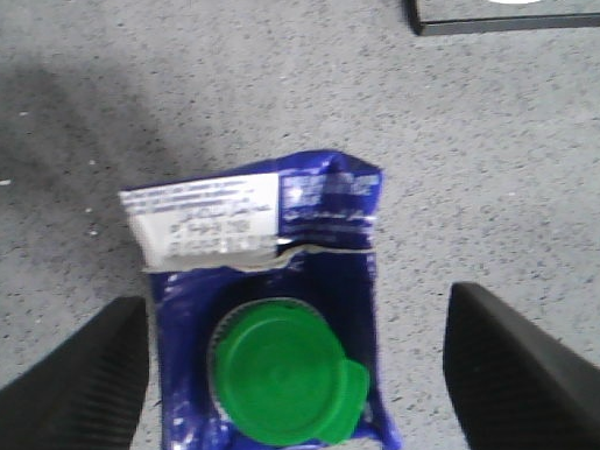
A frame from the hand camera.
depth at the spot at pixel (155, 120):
362 millimetres
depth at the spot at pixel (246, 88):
371 millimetres
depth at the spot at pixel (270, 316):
149 millimetres
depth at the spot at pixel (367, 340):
151 millimetres
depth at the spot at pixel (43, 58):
365 millimetres
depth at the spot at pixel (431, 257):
356 millimetres
